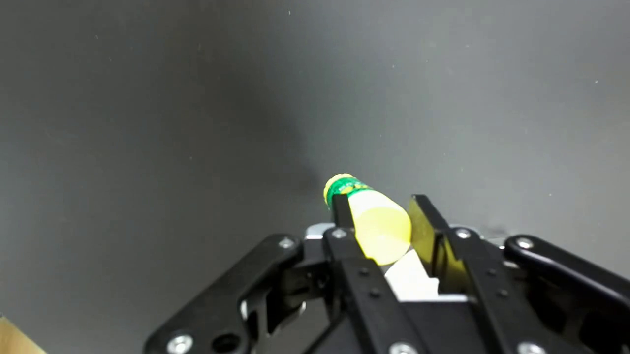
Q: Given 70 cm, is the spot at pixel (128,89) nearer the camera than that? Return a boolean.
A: true
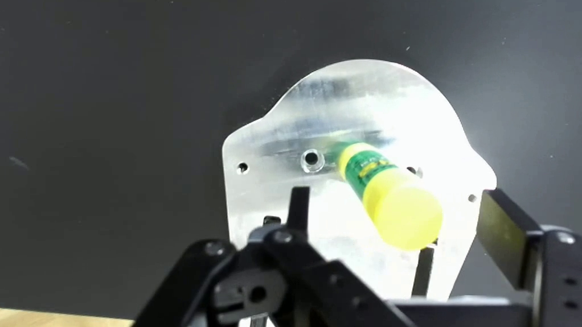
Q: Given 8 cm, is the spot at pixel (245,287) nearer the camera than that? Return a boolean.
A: false
